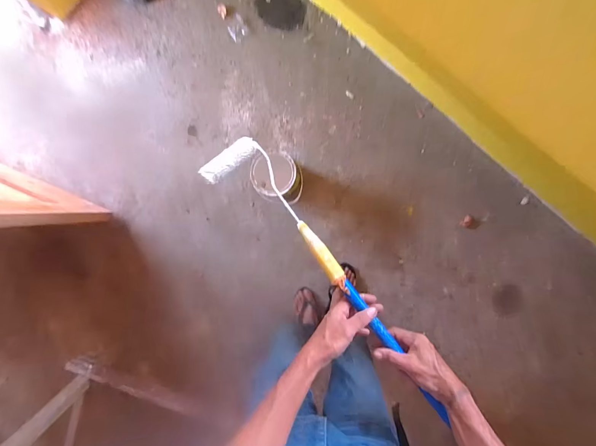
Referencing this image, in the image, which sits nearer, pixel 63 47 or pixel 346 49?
pixel 346 49

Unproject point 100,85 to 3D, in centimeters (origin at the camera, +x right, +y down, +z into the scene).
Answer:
(-87.8, -61.2, 133.3)

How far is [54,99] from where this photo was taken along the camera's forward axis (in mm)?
1366

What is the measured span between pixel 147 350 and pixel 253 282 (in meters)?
0.563

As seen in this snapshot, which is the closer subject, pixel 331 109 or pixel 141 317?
pixel 331 109

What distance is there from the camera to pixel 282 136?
124.2 cm

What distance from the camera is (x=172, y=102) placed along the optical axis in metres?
1.272

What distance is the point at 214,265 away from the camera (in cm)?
131.8

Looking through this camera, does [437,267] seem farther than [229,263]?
No

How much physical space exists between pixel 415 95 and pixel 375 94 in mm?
153

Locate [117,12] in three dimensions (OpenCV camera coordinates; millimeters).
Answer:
(-745, -872, 1238)

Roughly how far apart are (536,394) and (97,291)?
1911 mm

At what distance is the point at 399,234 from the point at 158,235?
3.375ft

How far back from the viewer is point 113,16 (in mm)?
1247

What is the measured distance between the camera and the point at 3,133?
1371 millimetres

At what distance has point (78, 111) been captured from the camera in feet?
4.496

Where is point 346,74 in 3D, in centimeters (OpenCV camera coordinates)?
(19.3, -58.7, 118.0)

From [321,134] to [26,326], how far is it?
1666 millimetres

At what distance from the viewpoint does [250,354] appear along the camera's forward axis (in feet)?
4.179

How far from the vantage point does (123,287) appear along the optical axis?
133.3cm

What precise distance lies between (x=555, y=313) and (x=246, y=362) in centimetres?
126.0
